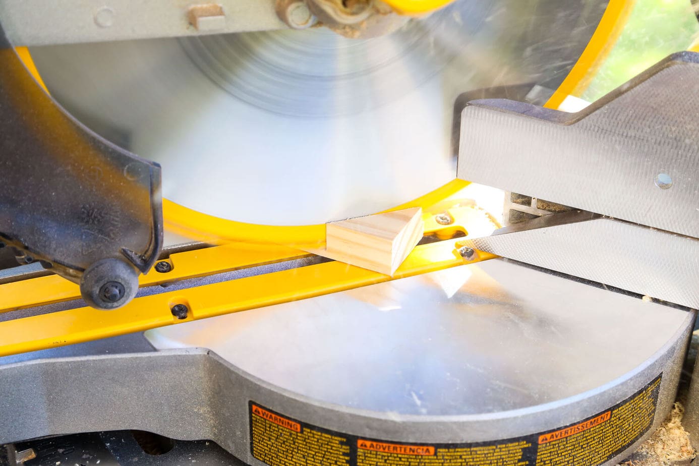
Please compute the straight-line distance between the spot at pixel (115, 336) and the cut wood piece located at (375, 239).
It comes to 17.5 cm.
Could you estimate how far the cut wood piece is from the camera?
That's 75.5 cm.
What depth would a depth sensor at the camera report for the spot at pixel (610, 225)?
72.8 cm, roughly.
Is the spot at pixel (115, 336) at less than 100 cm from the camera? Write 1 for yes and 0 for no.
1
